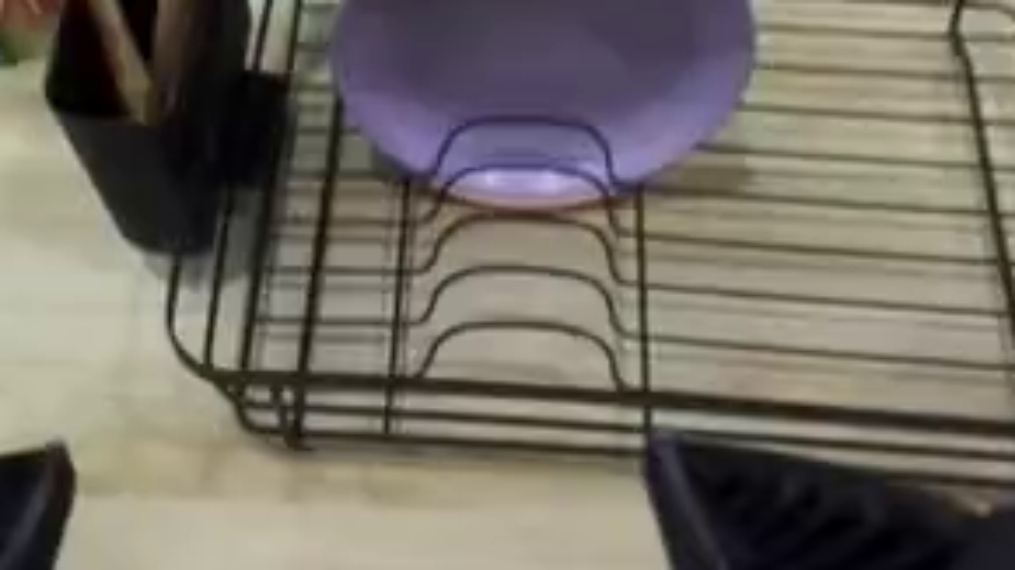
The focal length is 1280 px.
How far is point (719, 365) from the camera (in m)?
0.569
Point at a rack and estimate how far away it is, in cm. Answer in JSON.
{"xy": [873, 295], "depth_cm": 58.4}
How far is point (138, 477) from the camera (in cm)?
55.3
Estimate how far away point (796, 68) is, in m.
0.653
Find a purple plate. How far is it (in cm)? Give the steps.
Pixel: (547, 15)
Endpoints: (334, 47), (754, 47)
Size in pixels = 754 - 334 = 420 px
Real size ≈ 17.3 cm
Distance = focal length · real size / size in pixels = 1280 · 17.3 / 420 = 52.7 cm
